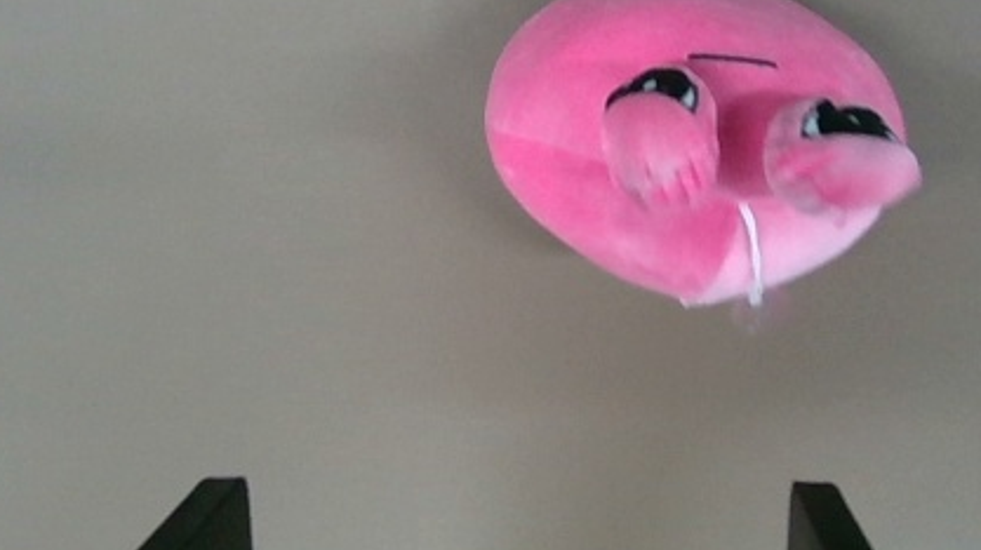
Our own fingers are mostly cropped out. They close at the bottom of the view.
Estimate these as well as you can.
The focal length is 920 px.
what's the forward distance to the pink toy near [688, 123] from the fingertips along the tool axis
Approximately 14.6 cm
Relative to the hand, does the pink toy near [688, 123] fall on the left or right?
Right
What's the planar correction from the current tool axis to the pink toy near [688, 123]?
Right 4.7 cm, up 7.2 cm
